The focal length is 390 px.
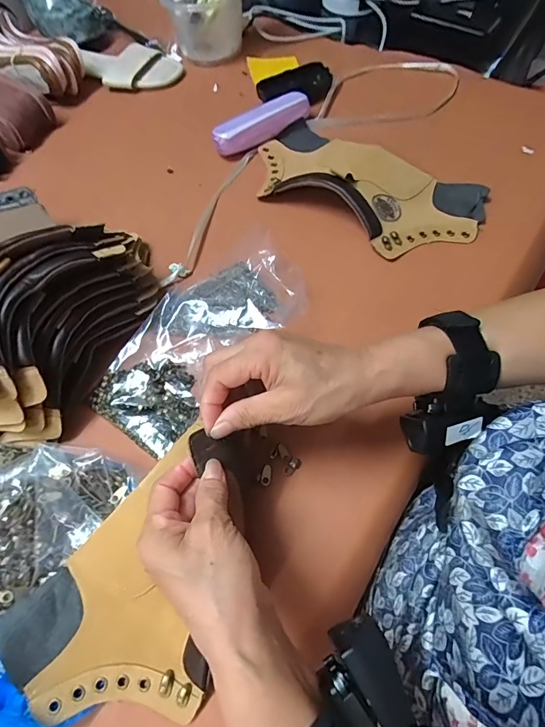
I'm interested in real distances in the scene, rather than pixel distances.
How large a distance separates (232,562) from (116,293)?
0.30 meters

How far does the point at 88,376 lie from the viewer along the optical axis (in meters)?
0.40

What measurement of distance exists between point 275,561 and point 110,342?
0.909 ft

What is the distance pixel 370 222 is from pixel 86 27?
0.61m

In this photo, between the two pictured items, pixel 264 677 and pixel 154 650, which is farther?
pixel 154 650

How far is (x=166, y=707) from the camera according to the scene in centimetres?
26.3

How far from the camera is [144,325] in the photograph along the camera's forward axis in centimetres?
42.3

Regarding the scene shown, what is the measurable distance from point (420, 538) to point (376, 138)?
1.819 ft

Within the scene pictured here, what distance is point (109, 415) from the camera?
37.8cm

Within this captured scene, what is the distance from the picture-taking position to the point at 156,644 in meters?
0.28

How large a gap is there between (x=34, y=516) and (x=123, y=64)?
0.67 meters

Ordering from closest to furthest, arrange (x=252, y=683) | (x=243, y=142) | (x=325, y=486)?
(x=252, y=683) → (x=325, y=486) → (x=243, y=142)

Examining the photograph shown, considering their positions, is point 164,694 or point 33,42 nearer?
point 164,694

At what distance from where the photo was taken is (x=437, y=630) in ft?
0.76

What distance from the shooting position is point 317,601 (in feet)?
0.97

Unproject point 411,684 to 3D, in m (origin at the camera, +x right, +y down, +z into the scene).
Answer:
(0.101, 0.235, 0.266)

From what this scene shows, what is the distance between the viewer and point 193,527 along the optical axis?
21.8 cm

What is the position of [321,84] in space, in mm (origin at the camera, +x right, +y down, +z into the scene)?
(71, -403, 600)

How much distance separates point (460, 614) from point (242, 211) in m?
0.49

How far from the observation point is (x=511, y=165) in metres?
0.59

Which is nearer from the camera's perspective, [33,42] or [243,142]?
[243,142]

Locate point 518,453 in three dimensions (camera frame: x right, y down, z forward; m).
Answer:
(0.144, 0.054, 0.225)

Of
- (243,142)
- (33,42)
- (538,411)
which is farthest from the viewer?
(33,42)
